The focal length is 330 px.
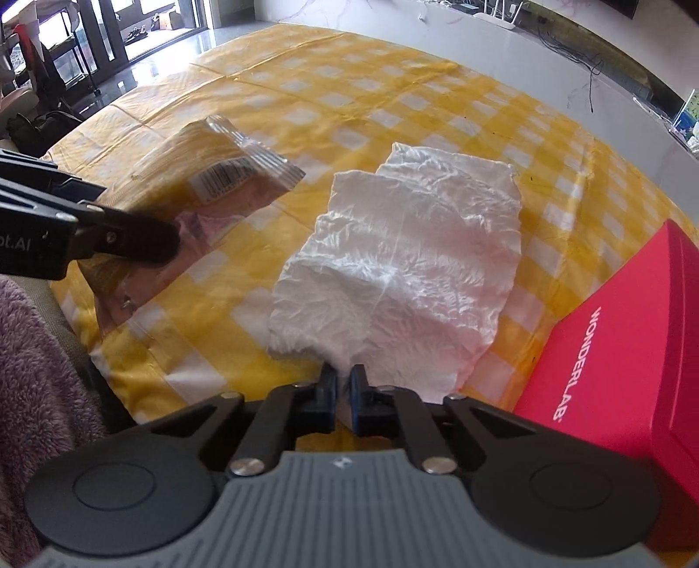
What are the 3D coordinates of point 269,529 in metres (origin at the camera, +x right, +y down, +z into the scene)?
(-0.012, 0.038, 0.042)

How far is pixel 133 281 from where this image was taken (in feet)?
0.410

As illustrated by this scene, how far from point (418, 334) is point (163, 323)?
155mm

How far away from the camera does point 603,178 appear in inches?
11.15

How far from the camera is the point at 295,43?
1.372ft

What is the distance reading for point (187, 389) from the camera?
168mm

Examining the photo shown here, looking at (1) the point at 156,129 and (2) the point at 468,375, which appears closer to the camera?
(2) the point at 468,375

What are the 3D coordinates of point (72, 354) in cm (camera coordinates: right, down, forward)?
(-20.5, 4.5, 17.9)

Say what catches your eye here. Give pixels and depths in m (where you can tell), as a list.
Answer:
- purple fleece (39, 372)
- white tissue (406, 262): 0.163 m

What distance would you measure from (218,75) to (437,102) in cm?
29.8

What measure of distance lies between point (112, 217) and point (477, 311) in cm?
17.4

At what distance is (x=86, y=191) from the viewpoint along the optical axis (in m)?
0.126

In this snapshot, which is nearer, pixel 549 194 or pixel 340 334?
pixel 340 334

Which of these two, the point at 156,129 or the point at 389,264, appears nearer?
the point at 389,264

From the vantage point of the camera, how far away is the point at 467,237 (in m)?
0.172

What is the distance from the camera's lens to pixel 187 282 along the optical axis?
201 mm

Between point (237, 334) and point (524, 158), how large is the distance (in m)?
0.311

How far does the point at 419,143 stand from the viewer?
10.89 inches
